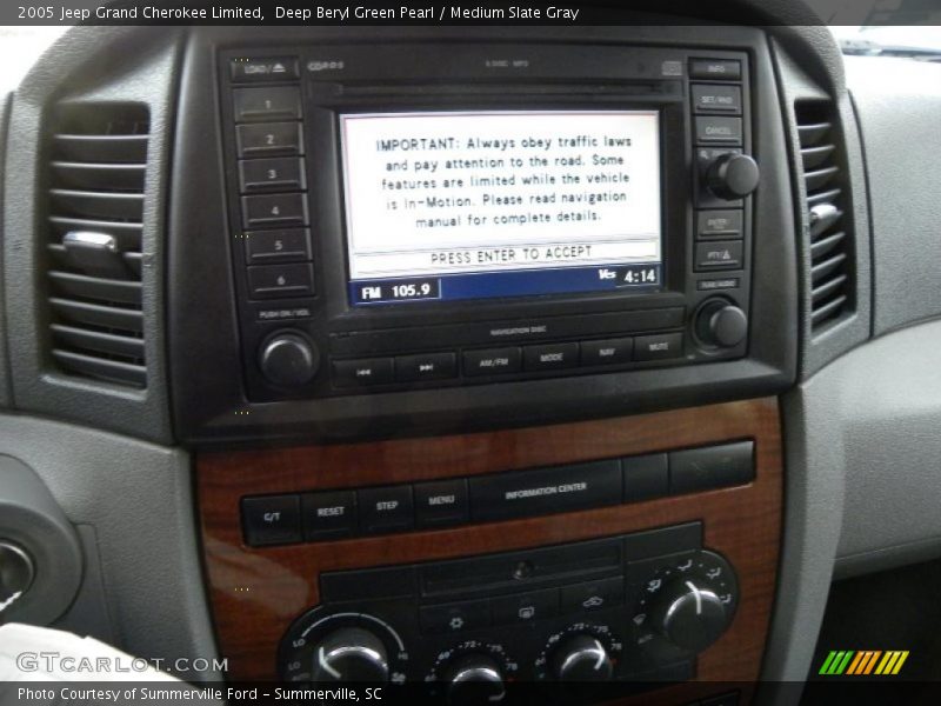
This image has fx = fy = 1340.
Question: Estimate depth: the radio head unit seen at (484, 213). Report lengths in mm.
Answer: 465 millimeters

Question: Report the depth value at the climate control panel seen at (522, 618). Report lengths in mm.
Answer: 509 millimeters

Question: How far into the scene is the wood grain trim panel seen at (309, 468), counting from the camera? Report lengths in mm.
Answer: 477 millimeters

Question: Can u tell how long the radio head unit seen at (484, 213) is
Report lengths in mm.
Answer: 179 millimeters

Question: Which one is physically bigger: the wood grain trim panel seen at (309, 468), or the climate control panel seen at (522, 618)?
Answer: The wood grain trim panel

